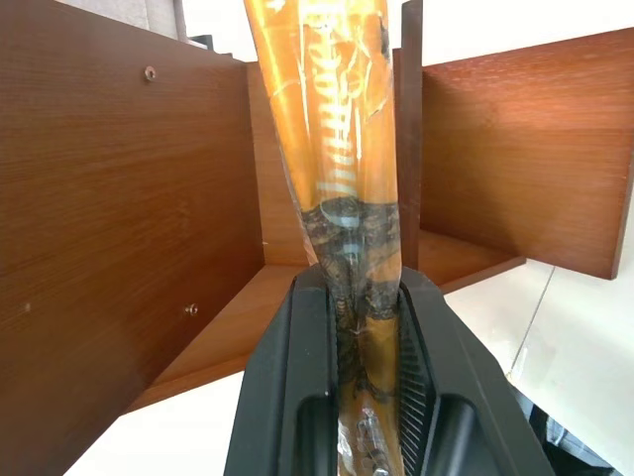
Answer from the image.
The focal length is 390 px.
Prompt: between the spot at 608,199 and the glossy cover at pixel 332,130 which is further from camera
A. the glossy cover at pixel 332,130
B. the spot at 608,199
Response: B

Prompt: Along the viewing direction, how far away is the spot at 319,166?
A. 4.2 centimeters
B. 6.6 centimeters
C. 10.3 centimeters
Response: B

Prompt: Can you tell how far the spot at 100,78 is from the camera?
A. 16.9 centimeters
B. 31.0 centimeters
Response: A

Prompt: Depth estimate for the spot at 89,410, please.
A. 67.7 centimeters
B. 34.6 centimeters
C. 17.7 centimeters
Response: C

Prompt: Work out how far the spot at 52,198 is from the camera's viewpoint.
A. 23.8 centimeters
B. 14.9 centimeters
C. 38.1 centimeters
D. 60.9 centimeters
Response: B

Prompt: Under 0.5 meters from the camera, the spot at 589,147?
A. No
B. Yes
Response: B

